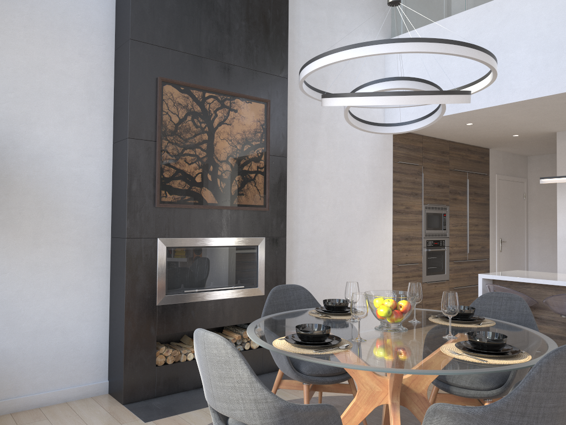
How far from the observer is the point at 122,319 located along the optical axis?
3590 millimetres

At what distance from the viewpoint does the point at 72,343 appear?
11.9 ft

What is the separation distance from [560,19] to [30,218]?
15.3ft

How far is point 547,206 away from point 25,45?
297 inches

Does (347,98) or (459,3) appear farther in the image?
(459,3)

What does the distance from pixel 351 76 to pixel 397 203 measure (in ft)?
5.30

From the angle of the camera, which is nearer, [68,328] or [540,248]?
[68,328]

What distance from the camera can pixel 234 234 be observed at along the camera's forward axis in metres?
4.15

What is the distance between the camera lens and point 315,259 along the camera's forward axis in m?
5.15

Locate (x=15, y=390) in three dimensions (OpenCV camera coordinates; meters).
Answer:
(-1.85, 1.24, 3.40)

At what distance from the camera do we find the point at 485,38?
4.89 metres

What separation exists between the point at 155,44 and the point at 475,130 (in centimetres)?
403

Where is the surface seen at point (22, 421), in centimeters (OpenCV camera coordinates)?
(-171, 138, 322)

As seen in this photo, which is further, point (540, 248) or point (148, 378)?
point (540, 248)

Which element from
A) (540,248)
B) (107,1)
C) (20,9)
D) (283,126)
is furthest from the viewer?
(540,248)

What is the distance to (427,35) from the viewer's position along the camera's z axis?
5432 millimetres

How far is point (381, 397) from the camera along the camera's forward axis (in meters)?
2.51

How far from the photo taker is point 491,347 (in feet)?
6.60

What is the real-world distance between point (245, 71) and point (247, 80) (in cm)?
8

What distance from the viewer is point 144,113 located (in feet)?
12.1

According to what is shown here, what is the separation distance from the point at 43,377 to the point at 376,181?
12.9ft

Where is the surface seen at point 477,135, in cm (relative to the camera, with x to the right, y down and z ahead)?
(250, -99, 631)

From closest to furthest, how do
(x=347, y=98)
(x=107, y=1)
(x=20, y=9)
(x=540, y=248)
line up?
(x=347, y=98), (x=20, y=9), (x=107, y=1), (x=540, y=248)
